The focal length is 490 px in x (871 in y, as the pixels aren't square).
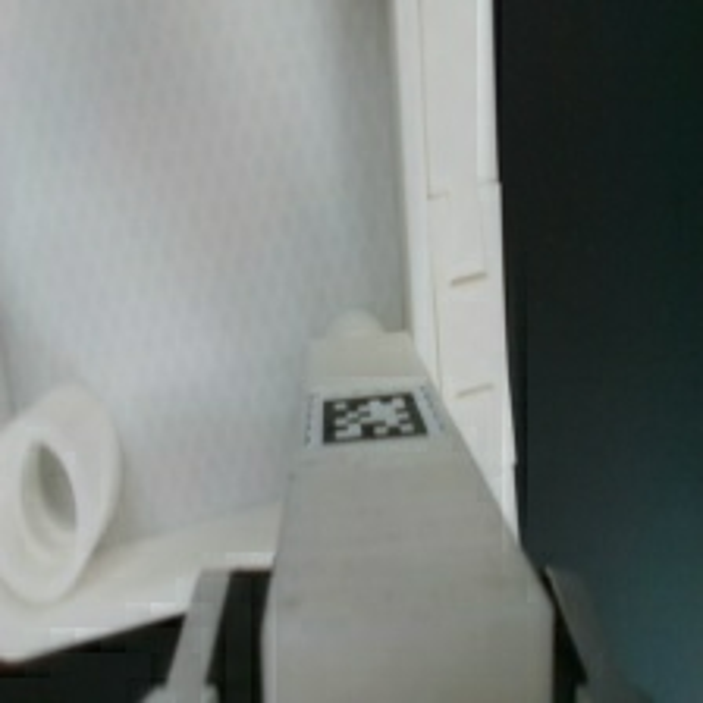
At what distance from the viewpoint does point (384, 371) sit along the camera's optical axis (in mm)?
122

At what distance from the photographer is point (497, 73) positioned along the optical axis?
172 mm

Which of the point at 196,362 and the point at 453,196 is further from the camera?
the point at 196,362

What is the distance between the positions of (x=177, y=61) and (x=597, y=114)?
0.475ft

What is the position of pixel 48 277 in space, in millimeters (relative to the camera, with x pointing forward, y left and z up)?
(171, 106, 13)

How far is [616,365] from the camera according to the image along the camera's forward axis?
185 mm

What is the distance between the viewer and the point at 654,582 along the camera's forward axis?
0.195 meters

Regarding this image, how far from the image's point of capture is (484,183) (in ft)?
0.489

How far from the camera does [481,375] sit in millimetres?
155

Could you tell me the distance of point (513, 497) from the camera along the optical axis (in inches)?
6.29

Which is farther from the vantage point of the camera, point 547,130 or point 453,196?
point 547,130

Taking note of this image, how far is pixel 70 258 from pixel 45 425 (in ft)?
0.118

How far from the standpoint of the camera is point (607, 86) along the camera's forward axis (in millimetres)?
174

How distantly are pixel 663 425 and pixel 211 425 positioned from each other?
16.8 centimetres

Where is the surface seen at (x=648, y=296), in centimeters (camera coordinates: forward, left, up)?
(18.3, -10.7, 1.0)

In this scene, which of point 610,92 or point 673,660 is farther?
point 673,660

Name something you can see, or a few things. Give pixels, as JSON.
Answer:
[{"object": "leg", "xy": [384, 535]}]

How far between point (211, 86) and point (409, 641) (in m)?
0.138
